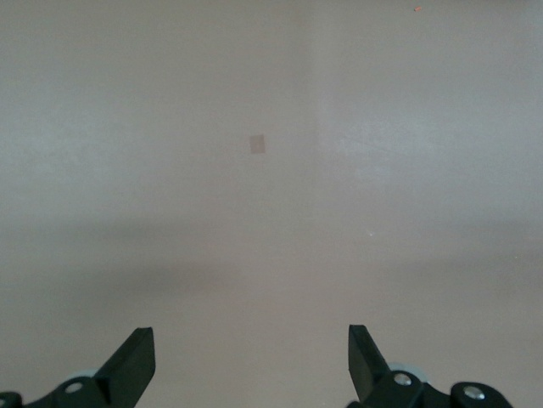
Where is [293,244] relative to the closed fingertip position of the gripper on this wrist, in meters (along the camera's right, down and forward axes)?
(0.044, 0.000, 0.395)

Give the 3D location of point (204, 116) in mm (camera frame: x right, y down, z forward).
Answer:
(-113, -147, 532)

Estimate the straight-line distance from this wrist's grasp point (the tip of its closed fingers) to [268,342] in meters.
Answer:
0.45

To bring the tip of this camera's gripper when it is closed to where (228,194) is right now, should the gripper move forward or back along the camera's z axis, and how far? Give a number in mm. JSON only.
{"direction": "forward", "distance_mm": 382}

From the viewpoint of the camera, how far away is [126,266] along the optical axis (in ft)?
1.80

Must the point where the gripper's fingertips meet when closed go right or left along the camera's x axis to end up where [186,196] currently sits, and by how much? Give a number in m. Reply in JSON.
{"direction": "left", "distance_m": 0.135}

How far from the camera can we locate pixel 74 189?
0.53 m

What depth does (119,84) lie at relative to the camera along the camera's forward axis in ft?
1.71

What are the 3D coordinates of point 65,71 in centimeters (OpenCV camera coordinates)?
(-32.9, -21.4, 51.5)

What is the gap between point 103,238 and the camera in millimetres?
543

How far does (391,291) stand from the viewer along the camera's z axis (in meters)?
0.57

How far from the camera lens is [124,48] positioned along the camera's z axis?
515mm

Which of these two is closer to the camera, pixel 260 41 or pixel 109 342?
pixel 260 41

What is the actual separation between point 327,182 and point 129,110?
0.34 m

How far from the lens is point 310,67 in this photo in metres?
0.53

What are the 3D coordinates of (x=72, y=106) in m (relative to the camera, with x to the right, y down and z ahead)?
(-0.322, -0.161, 0.521)

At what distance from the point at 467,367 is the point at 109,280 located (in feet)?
2.14

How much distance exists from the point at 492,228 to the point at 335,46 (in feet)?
1.35

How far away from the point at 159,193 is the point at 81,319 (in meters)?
0.25

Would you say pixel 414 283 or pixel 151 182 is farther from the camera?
pixel 414 283

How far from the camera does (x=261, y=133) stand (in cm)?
53.8

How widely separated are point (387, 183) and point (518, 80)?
0.917ft

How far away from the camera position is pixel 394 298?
0.58 m

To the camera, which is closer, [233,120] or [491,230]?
[233,120]

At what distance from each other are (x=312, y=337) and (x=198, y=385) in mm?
218
